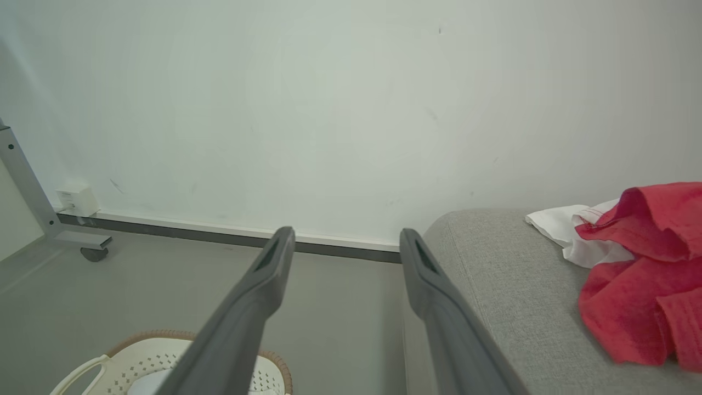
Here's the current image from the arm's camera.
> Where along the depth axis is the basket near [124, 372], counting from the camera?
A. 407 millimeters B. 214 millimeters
A.
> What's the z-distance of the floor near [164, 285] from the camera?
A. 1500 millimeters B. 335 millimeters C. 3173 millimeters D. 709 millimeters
D.
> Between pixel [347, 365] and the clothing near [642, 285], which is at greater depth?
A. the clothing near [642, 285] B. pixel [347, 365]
B.
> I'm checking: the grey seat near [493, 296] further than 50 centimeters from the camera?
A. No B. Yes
A.
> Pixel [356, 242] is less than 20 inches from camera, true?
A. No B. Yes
A.
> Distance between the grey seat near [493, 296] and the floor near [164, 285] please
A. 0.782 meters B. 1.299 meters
A.
